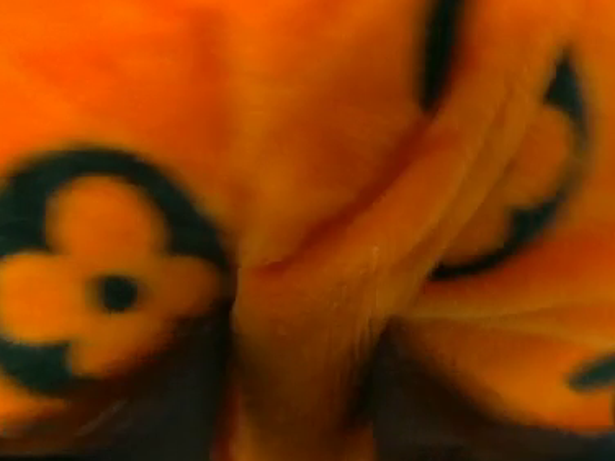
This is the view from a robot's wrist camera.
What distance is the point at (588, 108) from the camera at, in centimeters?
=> approximately 11.9 cm
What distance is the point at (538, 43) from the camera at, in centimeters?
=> approximately 11.0 cm
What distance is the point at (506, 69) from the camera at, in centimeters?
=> approximately 10.9 cm
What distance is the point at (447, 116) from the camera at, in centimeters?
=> approximately 11.0 cm
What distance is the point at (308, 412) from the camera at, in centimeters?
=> approximately 11.1 cm
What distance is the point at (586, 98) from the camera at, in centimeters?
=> approximately 11.8 cm
